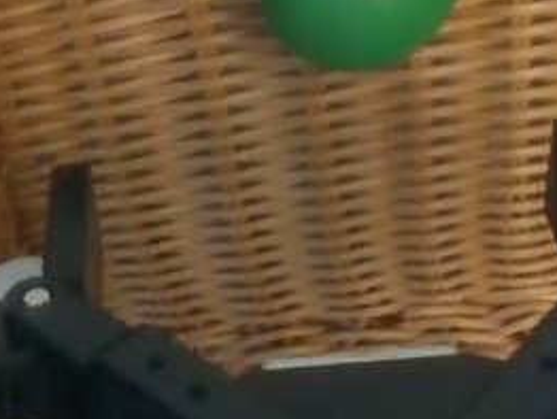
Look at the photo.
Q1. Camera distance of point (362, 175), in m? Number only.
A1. 0.348

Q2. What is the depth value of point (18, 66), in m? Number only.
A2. 0.327

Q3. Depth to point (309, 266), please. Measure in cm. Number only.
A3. 36.3

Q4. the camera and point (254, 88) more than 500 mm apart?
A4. No

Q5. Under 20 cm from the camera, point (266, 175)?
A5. No

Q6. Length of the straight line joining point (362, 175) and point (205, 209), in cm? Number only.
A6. 4.3

